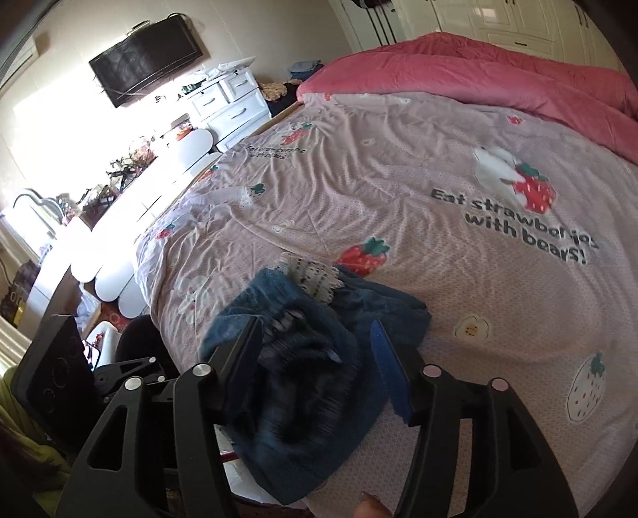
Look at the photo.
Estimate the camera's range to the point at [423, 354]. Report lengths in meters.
Looks like 0.19 m.
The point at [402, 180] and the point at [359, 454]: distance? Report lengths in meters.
About 0.36 m.
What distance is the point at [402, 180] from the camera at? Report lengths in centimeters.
It's about 35 cm away.
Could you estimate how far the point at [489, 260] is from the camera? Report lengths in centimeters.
Roughly 21 cm.
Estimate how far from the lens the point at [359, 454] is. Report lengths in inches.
It's roughly 6 in from the lens.
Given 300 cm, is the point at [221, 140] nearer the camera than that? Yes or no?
Yes
